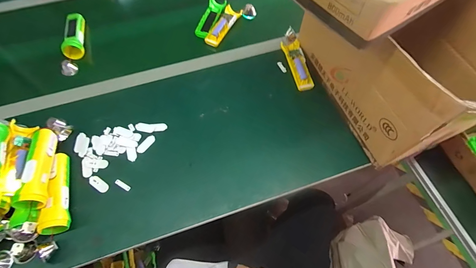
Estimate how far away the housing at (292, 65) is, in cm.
68.0
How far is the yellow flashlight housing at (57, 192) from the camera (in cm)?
50.8
